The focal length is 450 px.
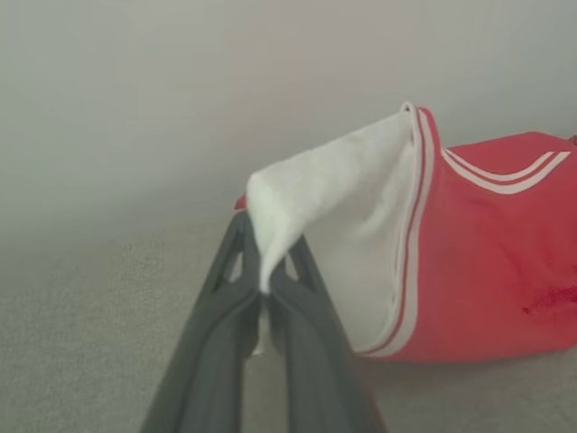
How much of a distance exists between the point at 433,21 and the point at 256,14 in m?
0.19

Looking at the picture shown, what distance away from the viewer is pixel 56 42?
1.291ft

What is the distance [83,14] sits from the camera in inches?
15.13

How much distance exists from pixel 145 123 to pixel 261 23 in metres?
0.16

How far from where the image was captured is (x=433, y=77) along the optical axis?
51.0 cm

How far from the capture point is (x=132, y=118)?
45.6 centimetres

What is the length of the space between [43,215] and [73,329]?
281 mm

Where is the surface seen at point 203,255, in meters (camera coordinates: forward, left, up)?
(0.334, 0.065, -0.029)

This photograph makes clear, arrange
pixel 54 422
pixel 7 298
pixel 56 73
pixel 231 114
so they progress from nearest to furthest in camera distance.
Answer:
pixel 54 422 → pixel 7 298 → pixel 56 73 → pixel 231 114

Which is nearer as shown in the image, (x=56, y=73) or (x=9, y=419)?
(x=9, y=419)

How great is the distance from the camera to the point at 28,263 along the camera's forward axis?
0.33 metres

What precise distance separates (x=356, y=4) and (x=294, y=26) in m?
0.07

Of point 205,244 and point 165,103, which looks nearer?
point 205,244

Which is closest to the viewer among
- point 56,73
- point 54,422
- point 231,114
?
point 54,422

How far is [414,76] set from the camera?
0.50m

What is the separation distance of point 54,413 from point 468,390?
0.714 ft

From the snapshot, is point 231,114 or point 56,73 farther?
point 231,114

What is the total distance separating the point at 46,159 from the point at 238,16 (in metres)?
0.25

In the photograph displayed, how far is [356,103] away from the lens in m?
0.51

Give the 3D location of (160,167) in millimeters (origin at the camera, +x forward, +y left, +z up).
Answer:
(500, 148, 56)

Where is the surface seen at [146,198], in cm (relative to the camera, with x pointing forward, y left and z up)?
(52.1, 17.0, 2.2)

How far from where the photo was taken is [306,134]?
0.52 m

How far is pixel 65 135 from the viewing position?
0.45 m
